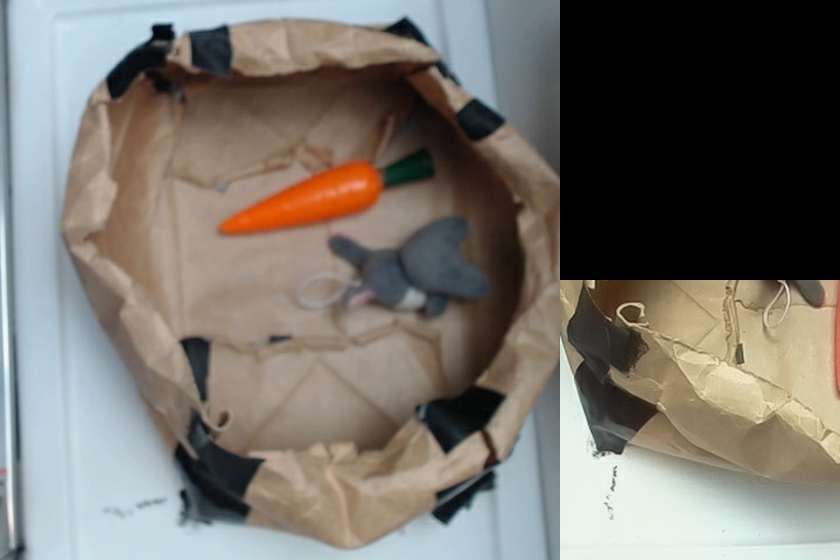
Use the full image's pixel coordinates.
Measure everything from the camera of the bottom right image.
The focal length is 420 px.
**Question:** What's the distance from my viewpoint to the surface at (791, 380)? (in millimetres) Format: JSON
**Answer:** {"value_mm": 276}

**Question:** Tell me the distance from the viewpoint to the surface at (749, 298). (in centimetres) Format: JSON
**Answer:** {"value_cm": 29.2}

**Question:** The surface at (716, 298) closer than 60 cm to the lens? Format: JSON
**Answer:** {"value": true}

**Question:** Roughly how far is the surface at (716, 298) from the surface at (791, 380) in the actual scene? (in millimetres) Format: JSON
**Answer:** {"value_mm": 75}

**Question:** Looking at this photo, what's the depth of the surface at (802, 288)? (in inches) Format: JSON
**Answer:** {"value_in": 11.1}

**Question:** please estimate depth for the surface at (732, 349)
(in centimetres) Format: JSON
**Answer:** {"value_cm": 28.4}

